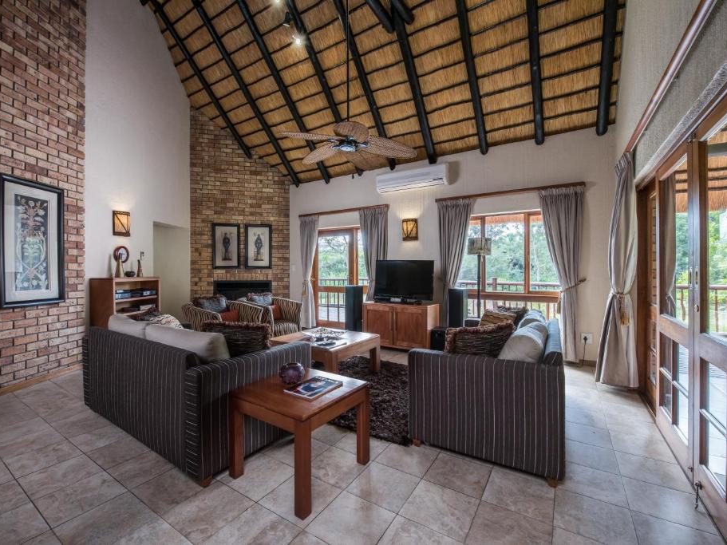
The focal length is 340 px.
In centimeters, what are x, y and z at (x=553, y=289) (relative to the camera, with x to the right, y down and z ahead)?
(263, 23, 480)

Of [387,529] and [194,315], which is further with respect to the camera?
[194,315]

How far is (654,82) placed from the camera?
248 centimetres

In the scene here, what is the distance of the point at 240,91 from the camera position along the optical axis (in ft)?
18.0

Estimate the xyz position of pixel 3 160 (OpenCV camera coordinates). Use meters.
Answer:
(-3.52, -1.09, 3.21)

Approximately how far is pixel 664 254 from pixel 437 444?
2290 millimetres

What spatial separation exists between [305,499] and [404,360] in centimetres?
298

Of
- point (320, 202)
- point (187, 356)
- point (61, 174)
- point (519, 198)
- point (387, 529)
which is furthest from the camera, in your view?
point (320, 202)

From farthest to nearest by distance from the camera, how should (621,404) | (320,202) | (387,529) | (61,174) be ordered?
(320,202) > (61,174) > (621,404) > (387,529)

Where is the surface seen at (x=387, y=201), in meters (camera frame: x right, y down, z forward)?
(0.40, -1.22, 5.87)

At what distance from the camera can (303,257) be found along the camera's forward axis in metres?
6.79

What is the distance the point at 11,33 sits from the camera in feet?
10.8

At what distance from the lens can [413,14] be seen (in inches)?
152

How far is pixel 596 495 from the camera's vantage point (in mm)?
1909

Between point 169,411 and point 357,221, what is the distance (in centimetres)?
474

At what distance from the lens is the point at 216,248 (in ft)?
20.7

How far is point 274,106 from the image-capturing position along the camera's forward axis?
215 inches

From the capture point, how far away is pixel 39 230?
355cm

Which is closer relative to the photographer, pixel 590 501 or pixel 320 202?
pixel 590 501

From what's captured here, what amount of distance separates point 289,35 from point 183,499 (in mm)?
5146

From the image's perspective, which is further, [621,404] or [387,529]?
[621,404]

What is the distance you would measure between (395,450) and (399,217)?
4.07m

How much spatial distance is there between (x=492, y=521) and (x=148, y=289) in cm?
512
